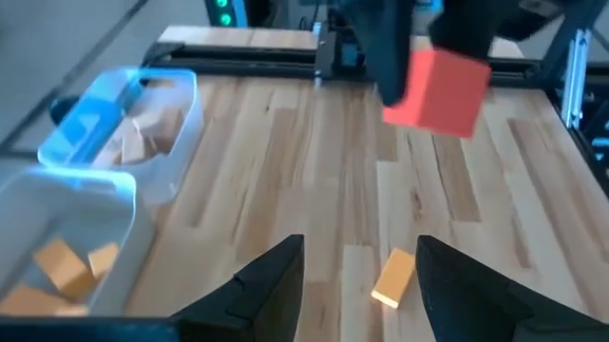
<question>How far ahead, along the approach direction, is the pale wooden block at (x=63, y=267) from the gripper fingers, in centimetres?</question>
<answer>20.5 centimetres</answer>
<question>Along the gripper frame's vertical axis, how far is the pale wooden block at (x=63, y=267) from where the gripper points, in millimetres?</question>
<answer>137 millimetres down</answer>
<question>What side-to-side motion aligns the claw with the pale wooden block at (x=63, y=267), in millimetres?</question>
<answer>292 millimetres left</answer>
